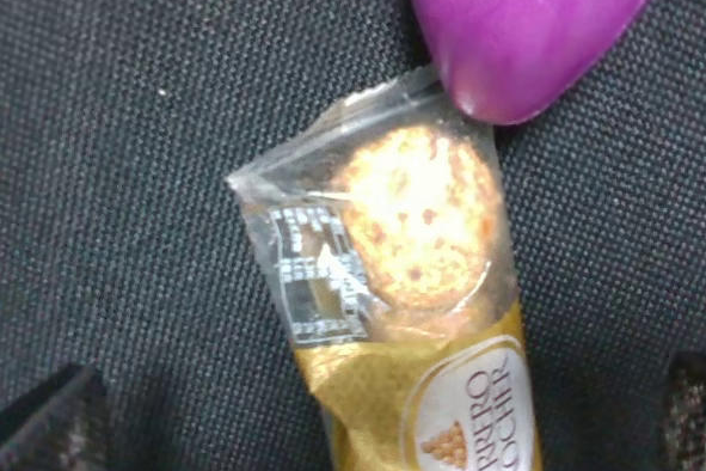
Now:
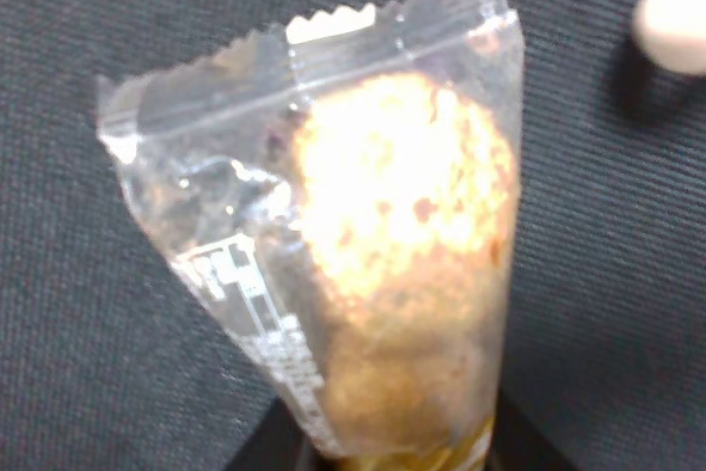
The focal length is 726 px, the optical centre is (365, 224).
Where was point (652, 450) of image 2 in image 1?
out of view
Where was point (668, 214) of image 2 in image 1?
out of view
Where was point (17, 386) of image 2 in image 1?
[177, 436]
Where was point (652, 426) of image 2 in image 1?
out of view
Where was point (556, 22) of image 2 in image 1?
out of view
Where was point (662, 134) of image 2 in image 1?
out of view
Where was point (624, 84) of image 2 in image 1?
out of view
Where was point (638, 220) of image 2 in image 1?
out of view
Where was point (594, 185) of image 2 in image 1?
out of view
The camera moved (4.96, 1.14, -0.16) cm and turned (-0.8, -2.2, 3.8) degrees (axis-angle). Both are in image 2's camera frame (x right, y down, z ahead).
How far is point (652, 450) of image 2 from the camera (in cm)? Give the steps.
Same point in image 1: out of view, so can't triangulate
Depth by eye ≈ 18.1 cm
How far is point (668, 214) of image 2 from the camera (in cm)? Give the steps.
Same point in image 1: out of view, so can't triangulate
Depth by eye ≈ 16.4 cm
